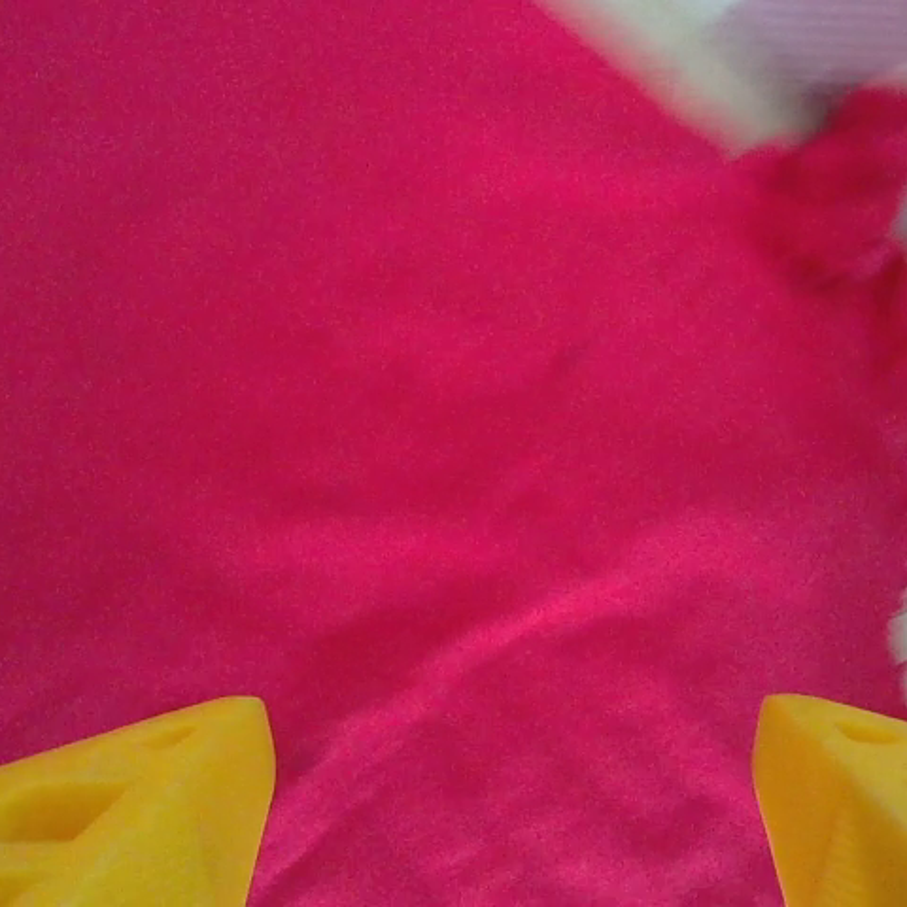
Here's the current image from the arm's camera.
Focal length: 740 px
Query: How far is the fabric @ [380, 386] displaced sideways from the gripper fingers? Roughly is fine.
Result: Left by 38 mm
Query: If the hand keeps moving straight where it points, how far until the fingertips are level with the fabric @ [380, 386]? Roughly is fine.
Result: Roughly 140 mm
